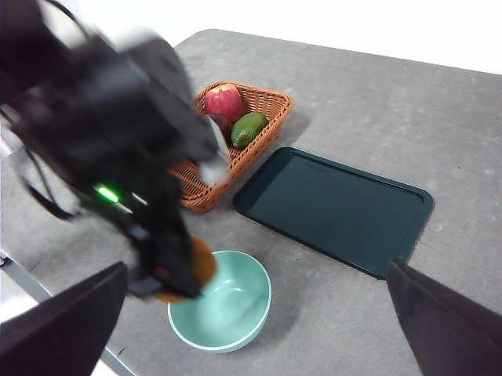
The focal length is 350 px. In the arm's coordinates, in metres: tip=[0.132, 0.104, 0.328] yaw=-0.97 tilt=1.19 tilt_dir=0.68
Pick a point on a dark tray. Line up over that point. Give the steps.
Dark tray: at (334, 208)
Going straight down, the gripper lands: below the picture
Error right in the picture ≈ 0.060 m
Error up in the picture ≈ 0.291 m
Picture right, in the arm's axes = (cos(yaw), sin(yaw)) = (cos(-0.97), sin(-0.97)) = (0.565, -0.825)
Picture up, in the arm's axes = (-sin(yaw), cos(yaw)) = (0.825, 0.565)
Move = error right × picture right + error up × picture up = 0.060 × (0.565, -0.825) + 0.291 × (0.825, 0.565) = (0.274, 0.115) m
New position = tip + move = (0.132, 0.104) + (0.274, 0.115) = (0.406, 0.219) m
Distance to move = √(0.274² + 0.115²) = 0.297 m
Lined up before the move (within 0.02 m)? 0.297 ≥ 0.02, so no
